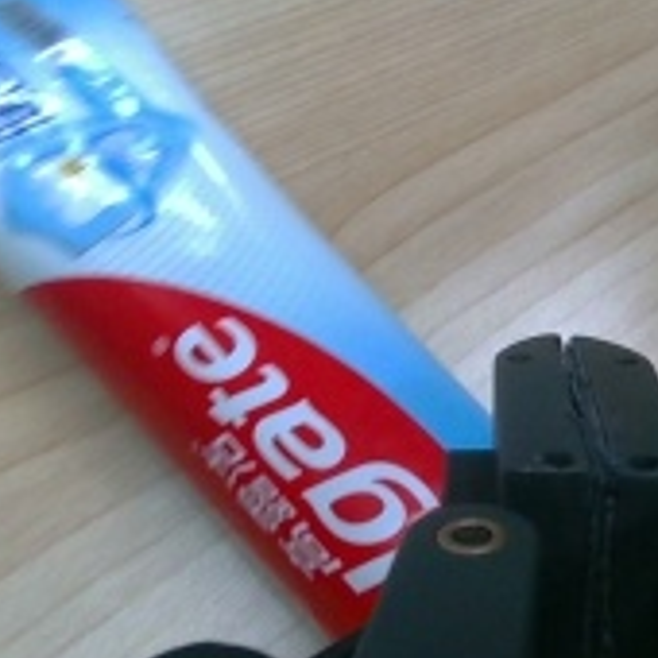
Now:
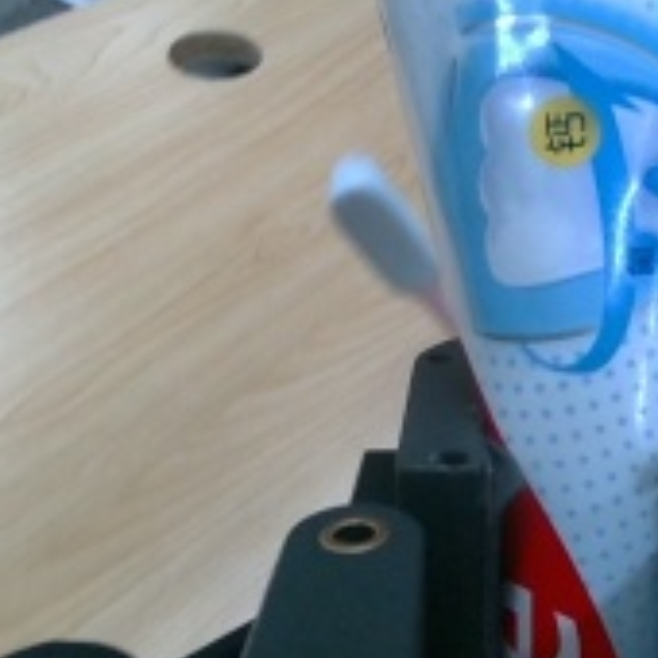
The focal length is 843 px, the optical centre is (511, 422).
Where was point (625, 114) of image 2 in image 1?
moved
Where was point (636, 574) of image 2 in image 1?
moved
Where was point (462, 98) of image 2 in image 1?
moved
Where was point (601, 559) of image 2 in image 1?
moved
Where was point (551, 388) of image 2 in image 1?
moved
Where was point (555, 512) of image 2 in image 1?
moved
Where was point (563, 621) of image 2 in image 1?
moved
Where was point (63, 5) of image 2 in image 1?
out of view
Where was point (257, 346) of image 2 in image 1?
out of view
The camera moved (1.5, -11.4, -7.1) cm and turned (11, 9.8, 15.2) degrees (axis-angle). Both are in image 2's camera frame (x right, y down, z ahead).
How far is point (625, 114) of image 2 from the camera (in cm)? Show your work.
In image 1: it moved, so can't triangulate
Estimated depth ≈ 7.3 cm
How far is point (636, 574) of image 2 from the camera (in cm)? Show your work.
In image 1: it moved, so can't triangulate
Estimated depth ≈ 8.3 cm
